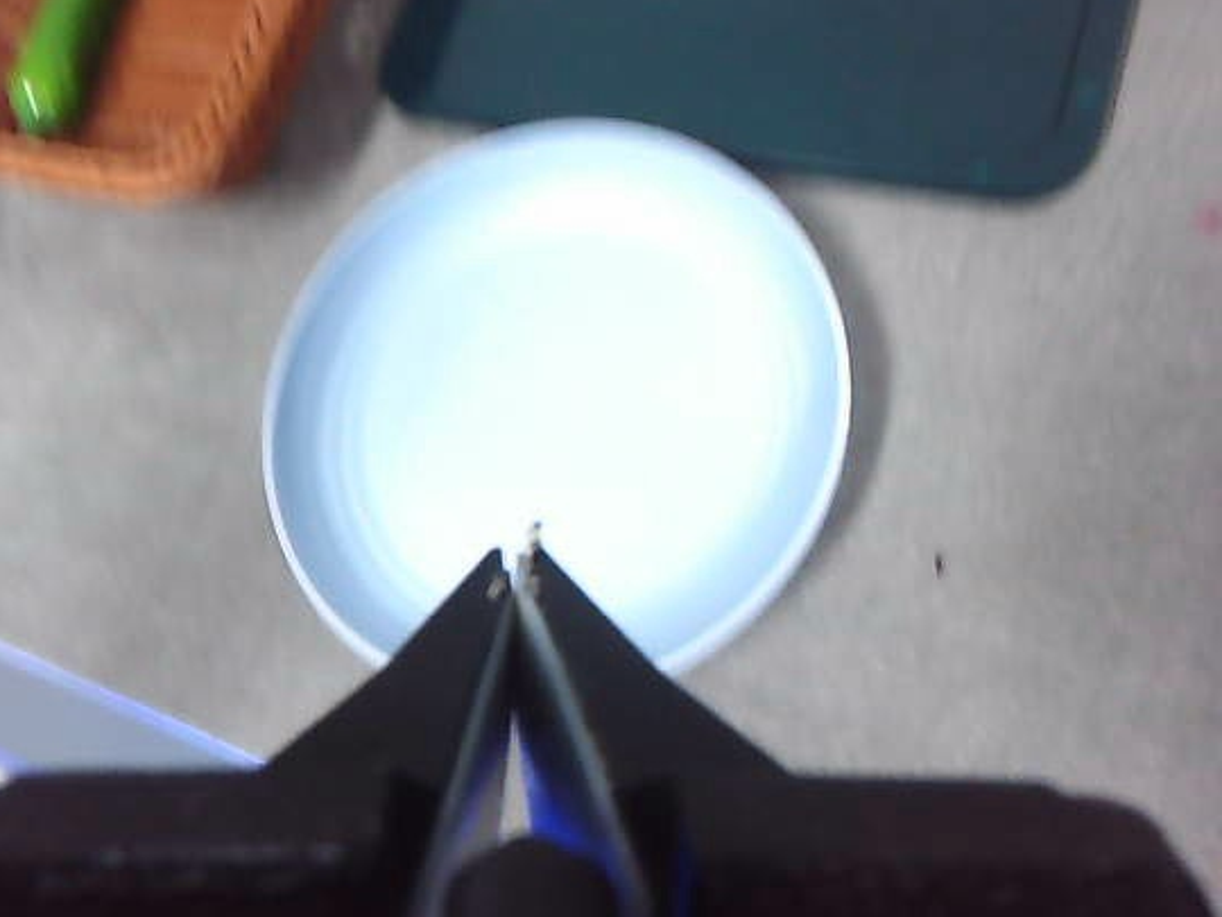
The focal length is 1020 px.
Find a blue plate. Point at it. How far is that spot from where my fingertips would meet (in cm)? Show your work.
Where the fingertips would meet: pixel (524, 622), depth ≈ 12.3 cm
Blue plate: pixel (575, 329), depth ≈ 36.1 cm
Forward = object depth − fingertip depth = 36.1 − 12.3 = 23.8 cm
Right of the fingertips ≈ 2.0 cm
Down from the fingertips ≈ -4.7 cm
Straight-line distance = √(forward² + right² + down²) = √(23.8² + 2.0² + (-4.7)²) = 24.3 cm
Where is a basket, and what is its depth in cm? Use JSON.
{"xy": [184, 84], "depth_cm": 44.8}
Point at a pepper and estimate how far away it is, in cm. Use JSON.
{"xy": [48, 84], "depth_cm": 43.2}
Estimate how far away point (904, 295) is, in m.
0.329
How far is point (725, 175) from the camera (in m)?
0.349
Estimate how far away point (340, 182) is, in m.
0.417
